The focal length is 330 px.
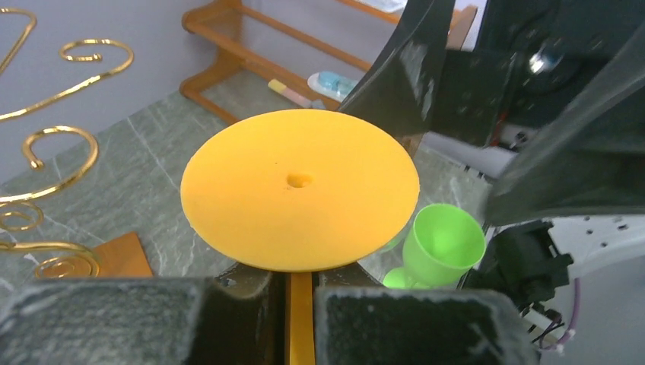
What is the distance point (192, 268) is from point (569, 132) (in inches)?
19.30

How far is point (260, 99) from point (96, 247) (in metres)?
0.436

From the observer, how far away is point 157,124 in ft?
2.206

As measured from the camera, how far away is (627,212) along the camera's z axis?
115 millimetres

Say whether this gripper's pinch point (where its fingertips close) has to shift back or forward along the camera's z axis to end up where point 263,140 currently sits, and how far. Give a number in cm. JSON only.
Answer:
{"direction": "back", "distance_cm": 3.4}

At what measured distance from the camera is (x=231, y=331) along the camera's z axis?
0.040 metres

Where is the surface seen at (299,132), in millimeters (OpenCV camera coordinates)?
(-8, -19, 119)

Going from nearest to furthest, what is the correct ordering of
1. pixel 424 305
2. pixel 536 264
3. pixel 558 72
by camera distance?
pixel 424 305 < pixel 558 72 < pixel 536 264

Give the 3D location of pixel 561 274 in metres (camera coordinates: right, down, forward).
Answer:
(0.276, 0.103, 0.373)

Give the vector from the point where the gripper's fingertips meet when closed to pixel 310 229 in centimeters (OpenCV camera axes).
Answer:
(0.3, -0.5, -5.9)

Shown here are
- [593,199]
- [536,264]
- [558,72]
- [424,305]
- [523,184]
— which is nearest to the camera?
[424,305]

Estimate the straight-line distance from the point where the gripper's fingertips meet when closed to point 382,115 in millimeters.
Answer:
69

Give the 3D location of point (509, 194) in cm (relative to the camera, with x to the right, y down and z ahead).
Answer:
(5.2, 0.3, 9.0)

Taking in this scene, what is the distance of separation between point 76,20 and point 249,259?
635 mm

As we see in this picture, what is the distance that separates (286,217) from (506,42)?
0.151 metres

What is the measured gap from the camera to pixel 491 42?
0.170 metres

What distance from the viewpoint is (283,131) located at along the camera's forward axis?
0.392ft

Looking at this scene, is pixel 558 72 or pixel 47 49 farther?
pixel 47 49

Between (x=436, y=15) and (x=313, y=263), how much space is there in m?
0.147

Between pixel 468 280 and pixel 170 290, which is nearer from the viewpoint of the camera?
pixel 170 290

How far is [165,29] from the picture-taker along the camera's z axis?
25.30 inches

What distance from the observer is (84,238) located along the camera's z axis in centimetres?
49.7

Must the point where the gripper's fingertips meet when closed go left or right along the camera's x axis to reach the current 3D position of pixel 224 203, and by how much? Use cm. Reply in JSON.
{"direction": "left", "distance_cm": 2.2}

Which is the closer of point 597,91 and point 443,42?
point 597,91

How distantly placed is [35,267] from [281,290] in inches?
22.28

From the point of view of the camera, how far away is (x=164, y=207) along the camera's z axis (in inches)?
21.51

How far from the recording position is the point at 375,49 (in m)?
0.667
